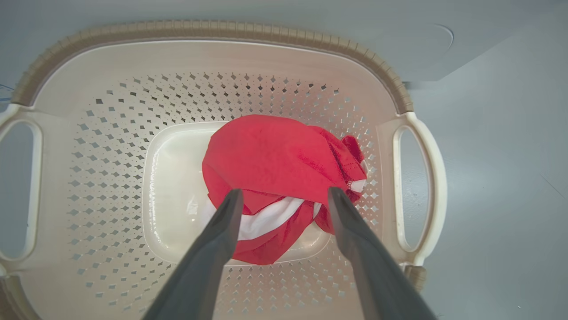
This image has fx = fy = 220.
**Question:** Which of the spot at pixel <87, 289> or the spot at pixel <443, 144> is the shorter distance from the camera?
**Answer:** the spot at pixel <87, 289>

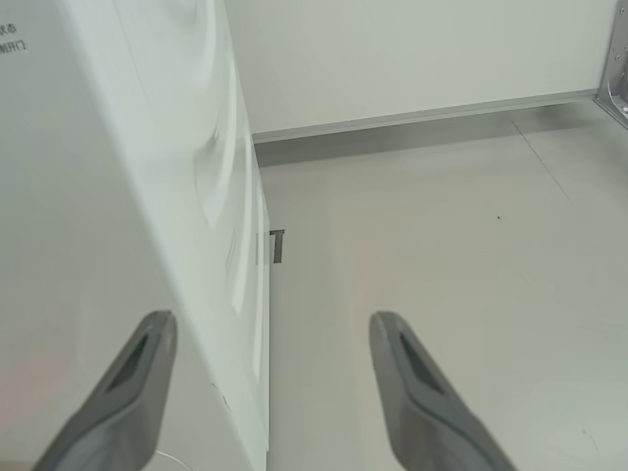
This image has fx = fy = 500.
**Question:** Which of the spot at pixel <417, 417> or the spot at pixel <436, 216> is the shorter distance from the camera?
**Answer:** the spot at pixel <417, 417>

